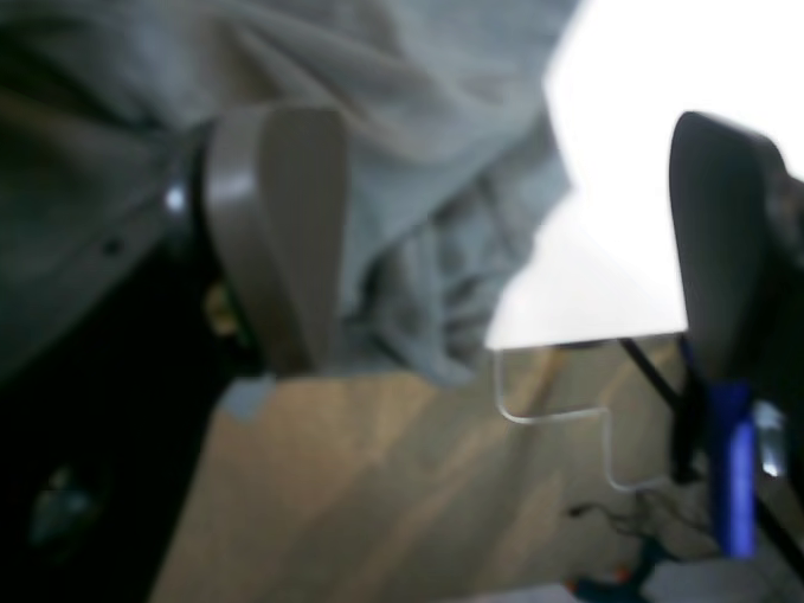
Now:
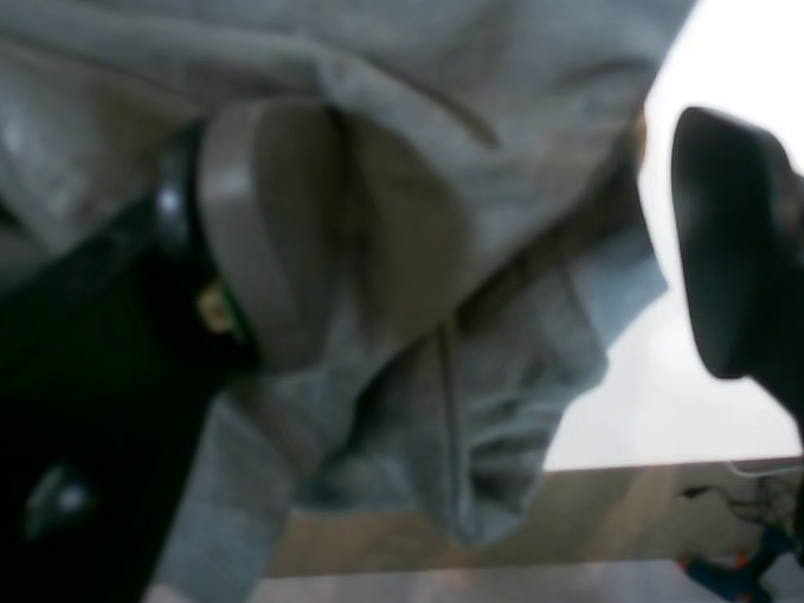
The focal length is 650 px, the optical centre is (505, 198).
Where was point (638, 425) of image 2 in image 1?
[557, 309]
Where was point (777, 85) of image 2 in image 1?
[639, 61]
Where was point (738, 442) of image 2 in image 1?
[624, 323]
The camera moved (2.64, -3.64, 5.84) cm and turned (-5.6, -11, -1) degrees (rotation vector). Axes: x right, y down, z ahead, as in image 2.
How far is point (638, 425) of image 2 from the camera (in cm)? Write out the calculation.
Match in image 1: (557, 309)
Lens distortion: small
With the camera's turn undone = (557, 309) rotated by (5.6, 11, 1) degrees = (683, 249)
Disparity in y = 249 - 425 = -176 px
Pixels from centre = 249 - 198 = 51 px
Depth = (focal length * move down - pixels from centre * move ahead) / disparity = (650 * (-3.64) - 51 * 5.84) / (-176) = (-2366 - 297.84) / (-176) = -2663.84 / (-176) = 15.1 cm
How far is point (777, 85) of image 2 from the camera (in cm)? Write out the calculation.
Match in image 1: (639, 61)
Lens distortion: small
With the camera's turn undone = (639, 61) rotated by (5.6, 11, 1) degrees = (785, -14)
Disparity in y = -14 - 85 = -99 px
Pixels from centre = -14 - 198 = -212 px
Depth = (focal length * move down - pixels from centre * move ahead) / disparity = (650 * (-3.64) - (-212) * 5.84) / (-99) = (-2366 - (-1238.08)) / (-99) = -1127.92 / (-99) = 11.4 cm
